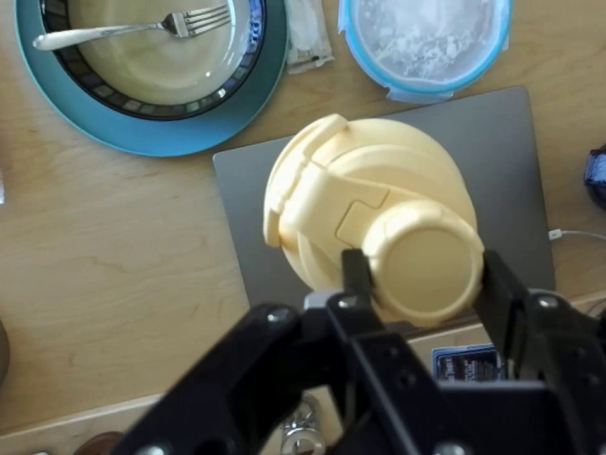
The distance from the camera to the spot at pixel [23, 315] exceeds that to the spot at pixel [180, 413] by 17 inches.
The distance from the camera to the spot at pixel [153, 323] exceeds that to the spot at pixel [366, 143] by 14 inches.
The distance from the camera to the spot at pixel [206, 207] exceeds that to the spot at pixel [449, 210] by 14 inches.
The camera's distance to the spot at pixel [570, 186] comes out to 21 inches.
